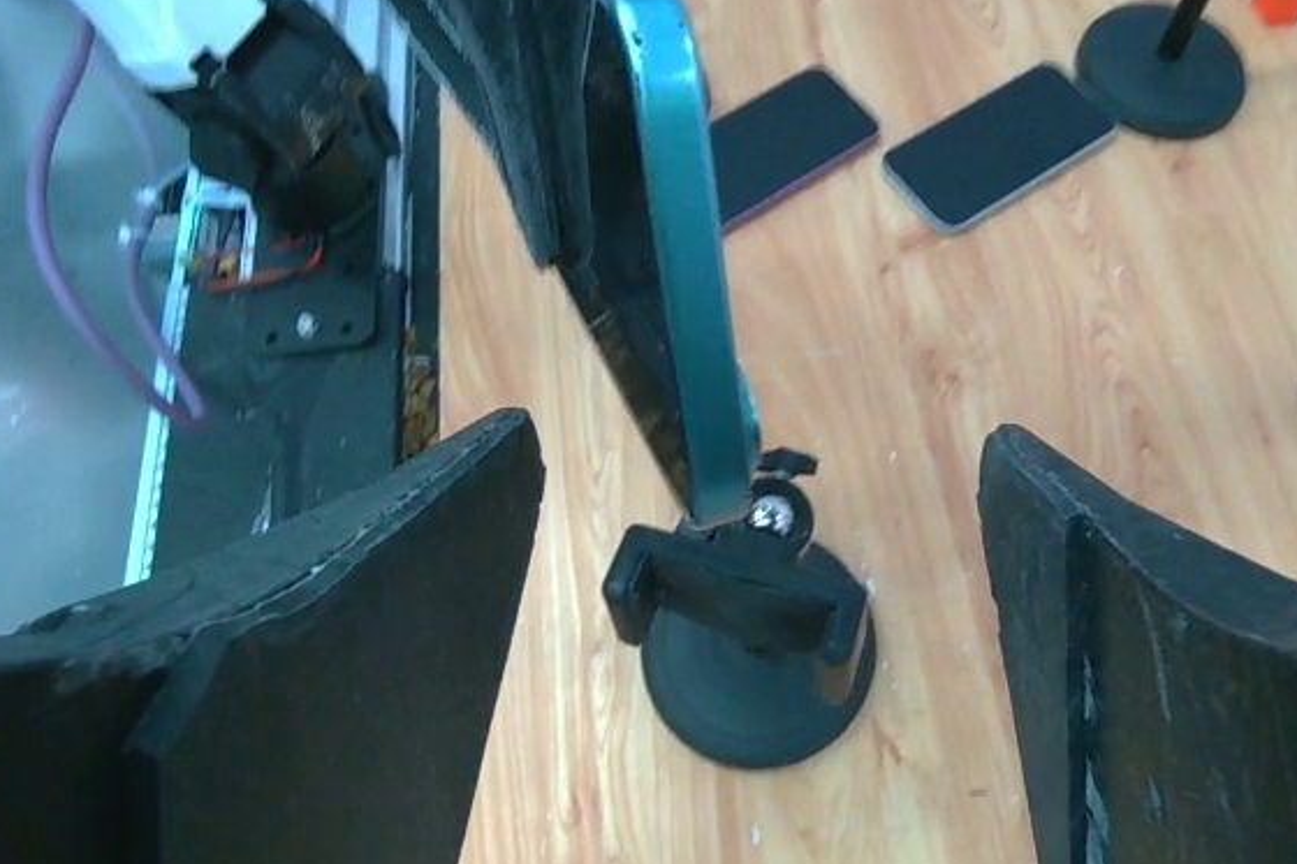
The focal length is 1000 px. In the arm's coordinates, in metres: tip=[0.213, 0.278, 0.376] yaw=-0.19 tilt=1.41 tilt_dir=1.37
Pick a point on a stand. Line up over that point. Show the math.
Stand: at (751, 635)
Spot straight below the gripper: (737, 747)
Offset right in the image ≈ 0.003 m
Offset up in the image ≈ 0.008 m
Image right, in the arm's axes = (cos(yaw), sin(yaw)) = (cos(-0.19), sin(-0.19)) = (0.982, -0.189)
Image up, in the arm's axes = (-sin(yaw), cos(yaw)) = (0.189, 0.982)
Move = offset right × image right + offset up × image up = 0.003 × (0.982, -0.189) + 0.008 × (0.189, 0.982) = (0.004, 0.007) m
New position = tip + move = (0.213, 0.278) + (0.004, 0.007) = (0.217, 0.285) m
Length of the move = √(0.004² + 0.007²) = 0.008 m
Already lined up (within 0.02 m)? 0.008 < 0.02, so yes
